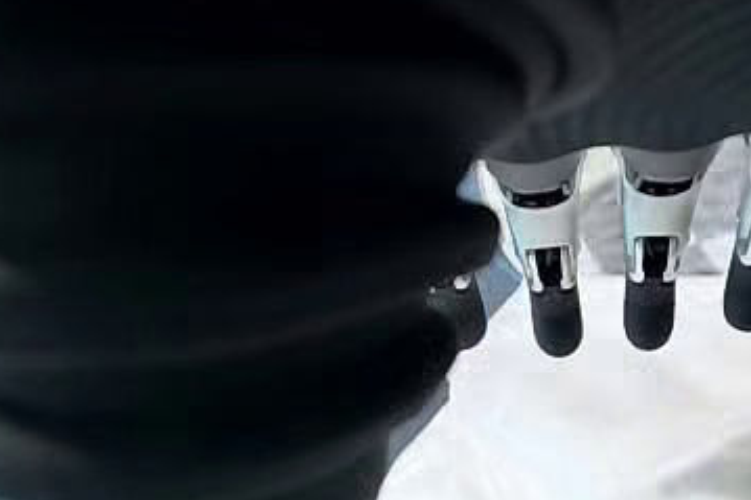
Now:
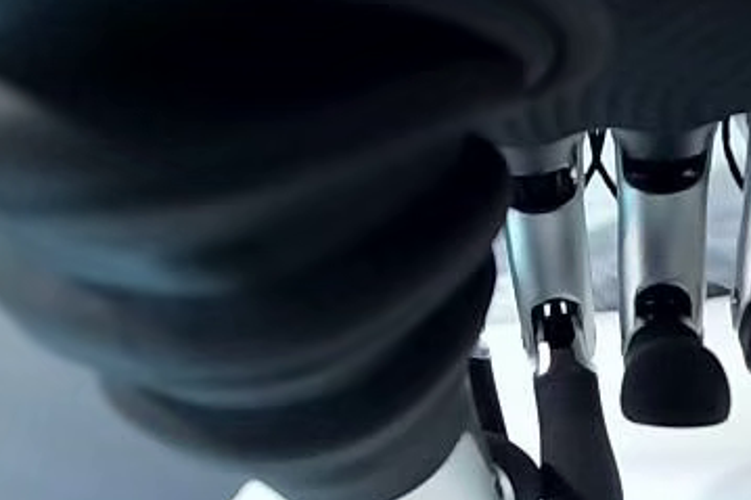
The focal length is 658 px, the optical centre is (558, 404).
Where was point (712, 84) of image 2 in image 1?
on the gripper
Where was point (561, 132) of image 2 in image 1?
on the gripper
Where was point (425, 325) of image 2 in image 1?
on the gripper
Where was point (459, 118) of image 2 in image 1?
on the gripper
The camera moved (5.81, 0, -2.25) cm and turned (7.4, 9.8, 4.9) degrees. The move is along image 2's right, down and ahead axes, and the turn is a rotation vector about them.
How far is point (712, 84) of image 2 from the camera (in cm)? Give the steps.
Same point in image 1: it moves with the camera, so can't triangulate
Depth ≈ 8.0 cm
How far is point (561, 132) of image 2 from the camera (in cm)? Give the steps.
Same point in image 1: it moves with the camera, so can't triangulate
Depth ≈ 8.9 cm
